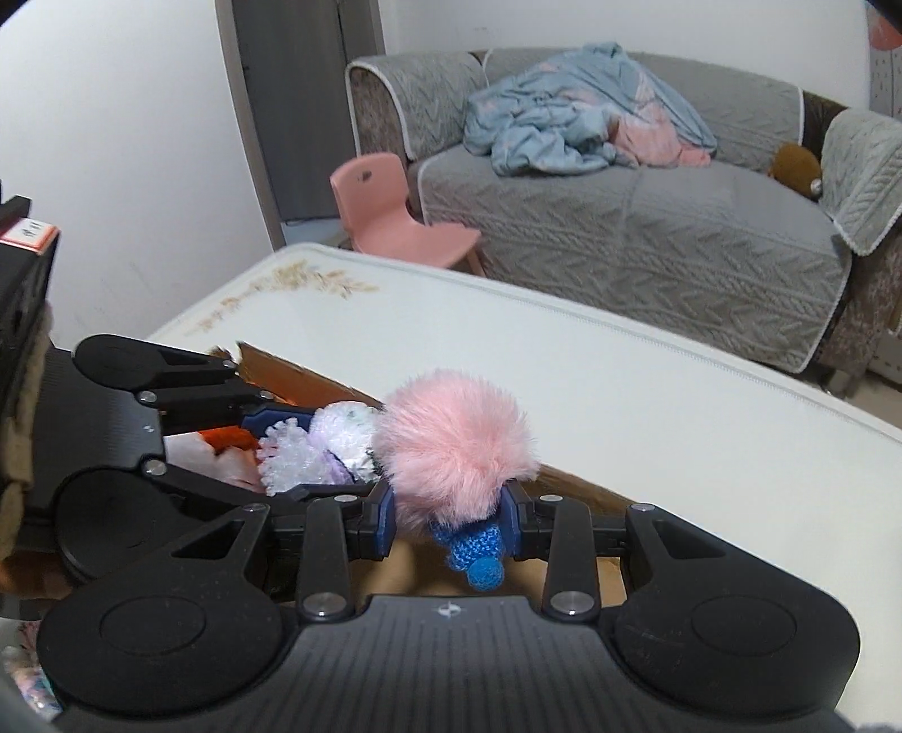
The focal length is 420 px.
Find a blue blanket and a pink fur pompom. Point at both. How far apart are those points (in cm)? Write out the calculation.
Blue blanket: pixel (549, 118), depth ≈ 94.7 cm
Pink fur pompom: pixel (452, 436), depth ≈ 13.0 cm
Difference across the image ≈ 78.7 cm
Depth difference = 94.7 - 13.0 = 81.7 cm
Distance = √(difference across the image² + depth difference²) = √(78.7² + 81.7²) = 113.4 cm
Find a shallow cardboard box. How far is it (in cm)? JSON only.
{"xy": [415, 568], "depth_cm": 19.6}
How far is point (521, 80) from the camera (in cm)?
108.5
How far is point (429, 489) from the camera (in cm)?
12.3
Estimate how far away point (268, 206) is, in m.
1.338
